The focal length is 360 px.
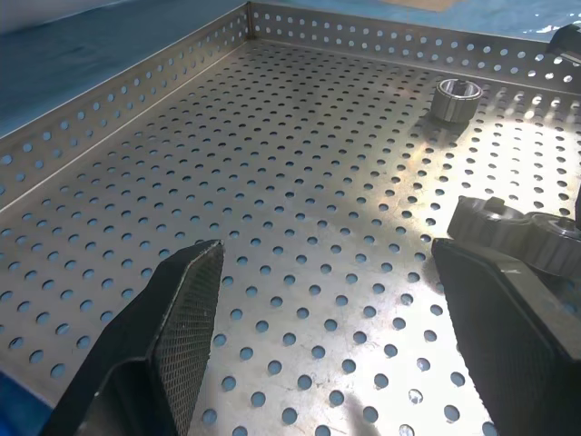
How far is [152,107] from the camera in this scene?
12.78 inches

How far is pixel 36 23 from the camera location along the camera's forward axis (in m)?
0.477

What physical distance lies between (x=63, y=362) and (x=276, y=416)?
102mm

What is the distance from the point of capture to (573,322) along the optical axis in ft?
0.200

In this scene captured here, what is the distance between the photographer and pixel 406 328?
0.168 m

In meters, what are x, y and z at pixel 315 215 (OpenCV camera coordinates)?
(0.016, -0.003, 0.222)

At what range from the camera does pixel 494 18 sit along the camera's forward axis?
43.4cm

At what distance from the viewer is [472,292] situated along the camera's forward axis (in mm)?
80

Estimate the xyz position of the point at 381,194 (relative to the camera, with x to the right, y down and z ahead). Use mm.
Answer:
(60, -17, 234)

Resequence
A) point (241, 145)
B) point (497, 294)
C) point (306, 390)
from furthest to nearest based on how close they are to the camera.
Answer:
point (241, 145) → point (306, 390) → point (497, 294)

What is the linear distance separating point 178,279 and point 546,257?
0.577ft

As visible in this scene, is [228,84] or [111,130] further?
[228,84]

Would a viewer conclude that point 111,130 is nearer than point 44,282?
No

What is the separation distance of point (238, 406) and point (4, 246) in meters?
0.176

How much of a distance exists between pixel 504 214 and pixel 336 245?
88mm

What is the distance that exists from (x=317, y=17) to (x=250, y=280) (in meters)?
0.320

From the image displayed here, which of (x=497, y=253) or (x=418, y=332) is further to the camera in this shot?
(x=418, y=332)

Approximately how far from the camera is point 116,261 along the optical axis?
203 mm

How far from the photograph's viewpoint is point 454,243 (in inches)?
3.70

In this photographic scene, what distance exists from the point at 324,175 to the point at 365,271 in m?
0.084

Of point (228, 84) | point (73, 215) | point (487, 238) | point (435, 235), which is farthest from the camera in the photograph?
point (228, 84)

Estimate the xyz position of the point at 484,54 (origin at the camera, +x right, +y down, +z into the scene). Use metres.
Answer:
(0.187, -0.160, 0.336)

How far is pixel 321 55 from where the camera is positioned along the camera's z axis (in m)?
0.385
